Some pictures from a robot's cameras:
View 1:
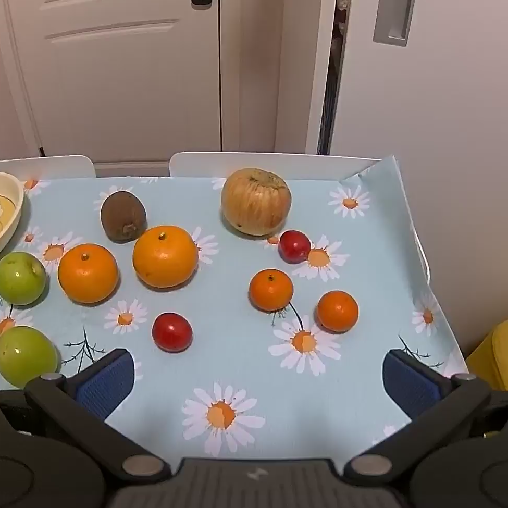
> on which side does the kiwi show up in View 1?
left
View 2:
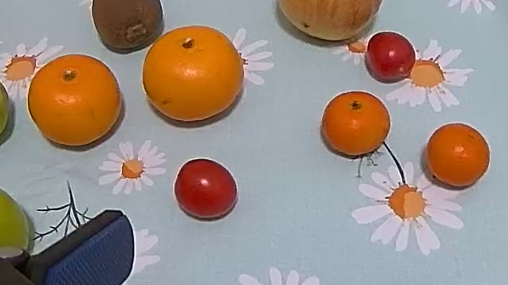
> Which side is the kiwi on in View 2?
left
